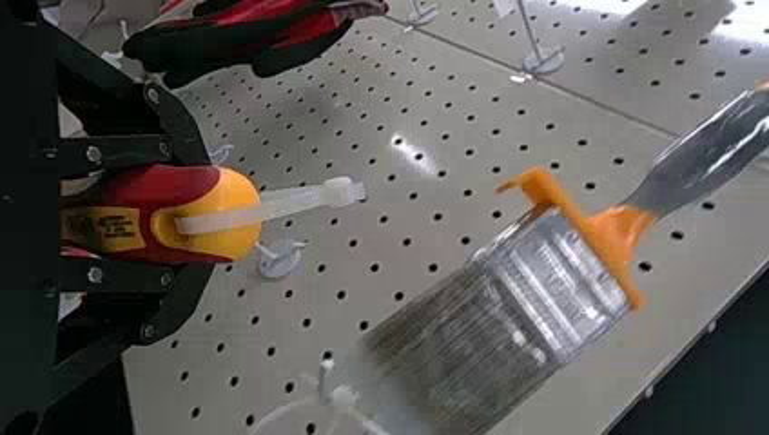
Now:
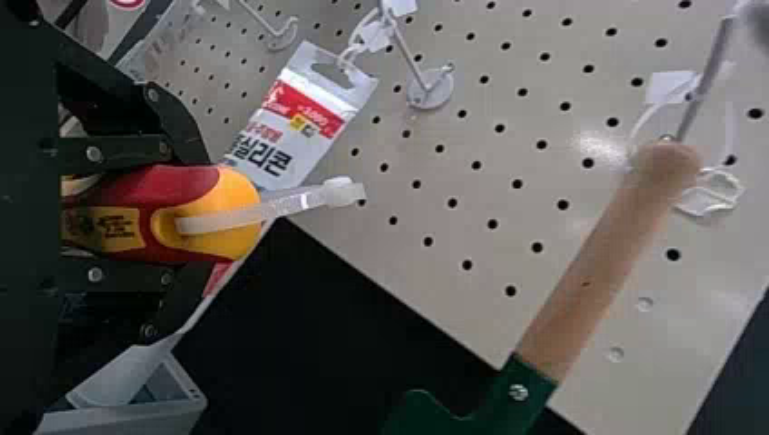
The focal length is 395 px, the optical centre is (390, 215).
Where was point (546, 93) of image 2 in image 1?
[357, 305]
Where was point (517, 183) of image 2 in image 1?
[292, 387]
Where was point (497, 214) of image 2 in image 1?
[259, 412]
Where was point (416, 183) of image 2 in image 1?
[222, 346]
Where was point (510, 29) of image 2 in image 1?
[364, 229]
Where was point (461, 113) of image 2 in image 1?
[290, 292]
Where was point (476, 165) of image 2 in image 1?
[274, 350]
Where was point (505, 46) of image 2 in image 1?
[355, 242]
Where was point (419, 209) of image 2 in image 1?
[208, 374]
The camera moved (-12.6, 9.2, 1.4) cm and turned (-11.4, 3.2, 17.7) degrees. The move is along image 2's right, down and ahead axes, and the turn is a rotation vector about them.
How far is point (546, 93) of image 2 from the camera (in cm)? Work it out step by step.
In image 1: (357, 305)
Lens distortion: small
With the camera's turn undone = (357, 305) rotated by (11.4, -3.2, -17.7) degrees = (353, 235)
Parallax in x = 353 - 546 = -193 px
Pixels from centre = 353 - 390 = -37 px
Depth = (focal length * move right - pixels from centre * move ahead) / parallax = (395 * (-12.6) - (-37) * 1.4) / (-193) = (-4977 - (-51.8)) / (-193) = -4925.2 / (-193) = 25.5 cm
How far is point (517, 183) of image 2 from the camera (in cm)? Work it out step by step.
In image 1: (292, 387)
Lens distortion: small
With the camera's turn undone = (292, 387) rotated by (11.4, -3.2, -17.7) degrees = (319, 325)
Parallax in x = 319 - 517 = -198 px
Pixels from centre = 319 - 390 = -71 px
Depth = (focal length * move right - pixels from centre * move ahead) / parallax = (395 * (-12.6) - (-71) * 1.4) / (-198) = (-4977 - (-99.4)) / (-198) = -4877.6 / (-198) = 24.6 cm
